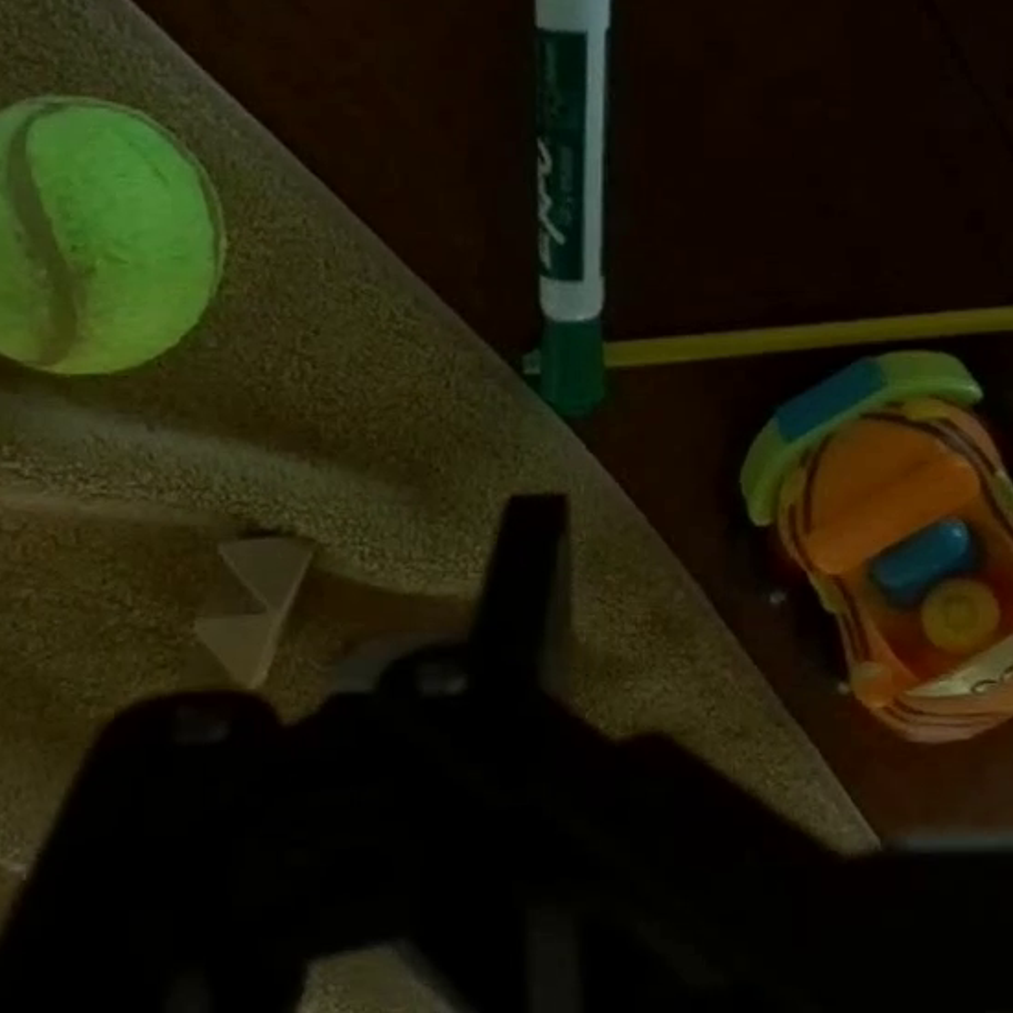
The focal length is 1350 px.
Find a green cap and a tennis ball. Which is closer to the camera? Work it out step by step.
Green cap: at (571, 374), depth ~ 36.5 cm
Tennis ball: at (72, 223), depth ~ 28.7 cm
Compare the depths: 28.7 < 36.5
Answer: tennis ball
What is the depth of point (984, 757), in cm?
47.6
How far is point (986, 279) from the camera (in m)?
0.391
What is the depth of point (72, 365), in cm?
30.6
